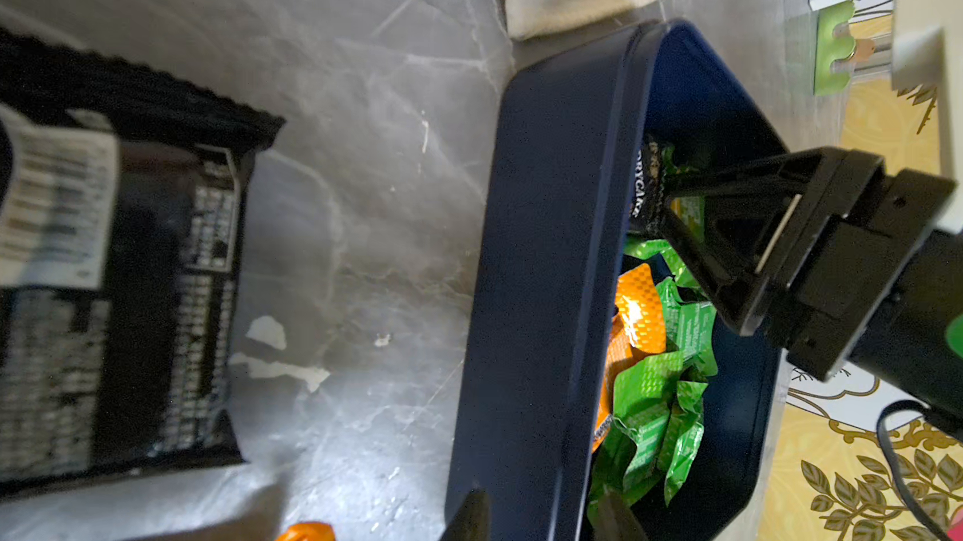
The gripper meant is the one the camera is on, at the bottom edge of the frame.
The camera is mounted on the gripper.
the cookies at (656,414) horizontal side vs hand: Right
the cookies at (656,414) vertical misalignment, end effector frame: 5.1 centimetres down
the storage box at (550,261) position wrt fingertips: 0.4 centimetres right, 4.5 centimetres up, 4.5 centimetres forward
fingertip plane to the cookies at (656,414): 8.7 centimetres
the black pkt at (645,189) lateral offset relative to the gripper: 4.9 centimetres right
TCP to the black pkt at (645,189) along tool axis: 11.3 centimetres
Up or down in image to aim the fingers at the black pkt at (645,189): Up
